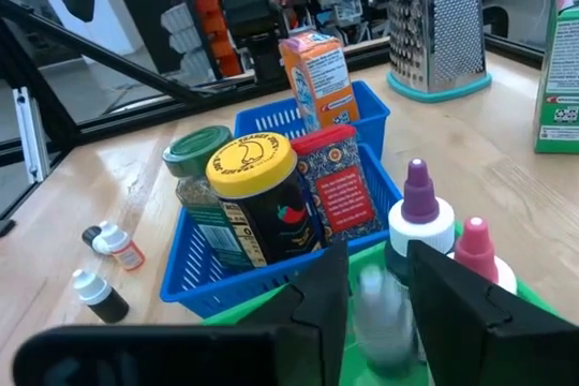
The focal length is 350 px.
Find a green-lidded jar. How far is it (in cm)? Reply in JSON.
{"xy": [187, 154], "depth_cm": 20.7}
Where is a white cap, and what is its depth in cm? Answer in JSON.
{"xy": [91, 287], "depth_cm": 23.8}
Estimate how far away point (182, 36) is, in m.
2.470
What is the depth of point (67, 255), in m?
0.338
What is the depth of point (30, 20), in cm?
48.1
